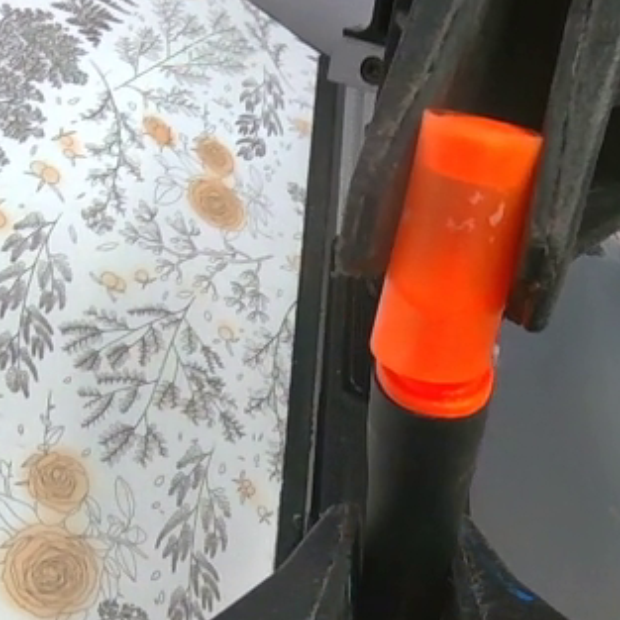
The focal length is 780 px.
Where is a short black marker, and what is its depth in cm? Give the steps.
Position in the image: (418, 466)
Edge pixels: (370, 429), (476, 451)
Size in the image = √((476 - 370)² + (451 - 429)²) = 108 px
Real size ≈ 1.5 cm
Depth = focal length · real size / size in the image = 780 · 1.5 / 108 = 10.8 cm
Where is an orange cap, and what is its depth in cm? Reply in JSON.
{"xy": [456, 266], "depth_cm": 9.0}
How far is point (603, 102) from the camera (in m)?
0.10
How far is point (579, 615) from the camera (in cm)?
55.5
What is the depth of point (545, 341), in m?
0.69
